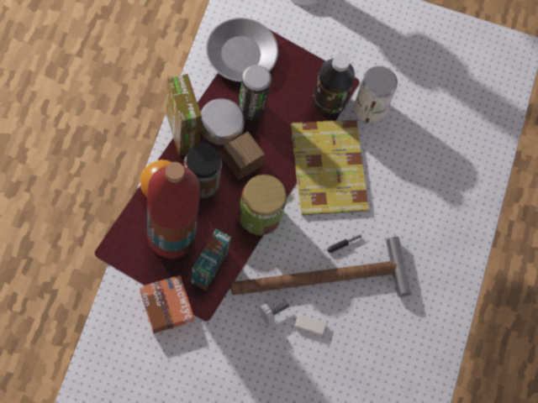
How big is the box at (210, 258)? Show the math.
Actual span ≈ 10.7 cm
Edges: (196, 284), (225, 234)
Span in the image = √((225 − 196)² + (284 − 234)²) = 58 px
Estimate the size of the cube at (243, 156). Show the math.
Actual span ≈ 7.2 cm
Edges: (232, 140), (253, 171)
Span in the image = √((253 − 232)² + (171 − 140)²) = 37 px
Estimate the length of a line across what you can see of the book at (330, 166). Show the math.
Actual span ≈ 12.8 cm
Edges: (295, 171), (361, 163)
Span in the image = √((361 − 295)² + (171 − 163)²) = 66 px
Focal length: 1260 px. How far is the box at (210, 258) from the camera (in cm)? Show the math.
Distance = focal length × actual span / span in the image = 1260 × 10.7 / 58 = 232.4 cm
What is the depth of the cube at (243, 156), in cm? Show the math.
Distance = focal length × actual span / span in the image = 1260 × 7.2 / 37 = 245.2 cm
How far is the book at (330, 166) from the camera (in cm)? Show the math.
Distance = focal length × actual span / span in the image = 1260 × 12.8 / 66 = 244.4 cm
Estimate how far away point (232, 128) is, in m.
2.391
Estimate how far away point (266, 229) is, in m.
2.324
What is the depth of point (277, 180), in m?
2.277
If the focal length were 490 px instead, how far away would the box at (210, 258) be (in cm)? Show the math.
Distance = focal length × actual span / span in the image = 490 × 10.7 / 58 = 90.4 cm
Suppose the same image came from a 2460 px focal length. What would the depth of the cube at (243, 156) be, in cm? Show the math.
Distance = focal length × actual span / span in the image = 2460 × 7.2 / 37 = 478.7 cm
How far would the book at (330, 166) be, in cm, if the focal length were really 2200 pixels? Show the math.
Distance = focal length × actual span / span in the image = 2200 × 12.8 / 66 = 426.7 cm
